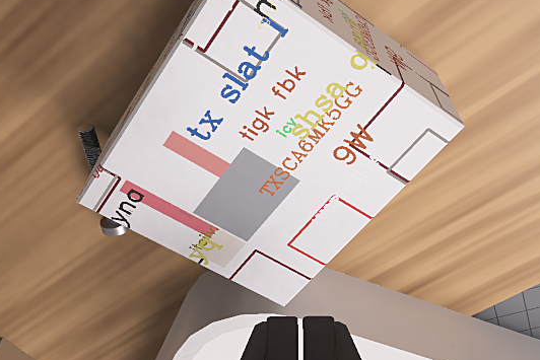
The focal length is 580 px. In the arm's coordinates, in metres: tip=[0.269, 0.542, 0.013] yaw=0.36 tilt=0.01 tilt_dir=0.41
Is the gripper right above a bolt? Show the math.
Bolt: at (91, 155)
Spot straight below the gripper: (297, 202)
Error right in the picture ≈ -0.060 m
Error up in the picture ≈ -0.001 m
Picture right, in the arm's axes = (cos(yaw), sin(yaw)) = (cos(0.36), sin(0.36)) = (0.936, 0.352)
Picture up, in the arm's axes = (-sin(yaw), cos(yaw)) = (-0.352, 0.936)
Move = error right * picture right + error up * picture up = -0.060 * (0.936, 0.352) + (-0.001) * (-0.352, 0.936) = (-0.056, -0.022) m
Target = tip + move = (0.269, 0.542) + (-0.056, -0.022) = (0.213, 0.520) m
Distance to move = sqrt((-0.056)^2 + (-0.022)^2) = 0.060 m
Lined up (within 0.02 m)? 0.060 >= 0.02, so no
